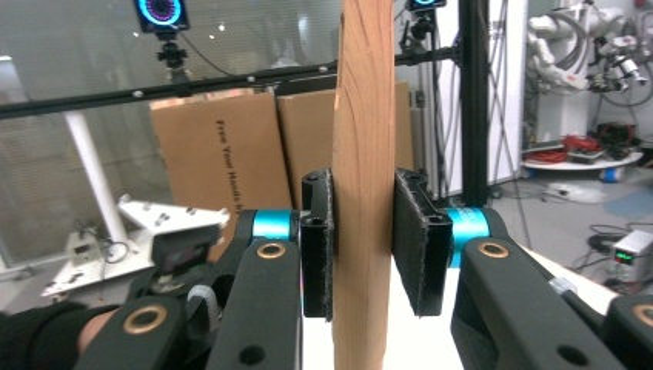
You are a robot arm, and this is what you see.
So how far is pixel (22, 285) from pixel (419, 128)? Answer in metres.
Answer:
2.525 m.
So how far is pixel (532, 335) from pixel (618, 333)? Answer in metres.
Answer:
0.017 m.
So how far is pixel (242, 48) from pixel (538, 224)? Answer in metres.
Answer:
2.337 m.
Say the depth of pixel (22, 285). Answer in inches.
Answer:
75.6 in.
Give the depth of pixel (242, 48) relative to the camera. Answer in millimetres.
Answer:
2492 mm.
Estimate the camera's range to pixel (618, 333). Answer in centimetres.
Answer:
5.2 cm.
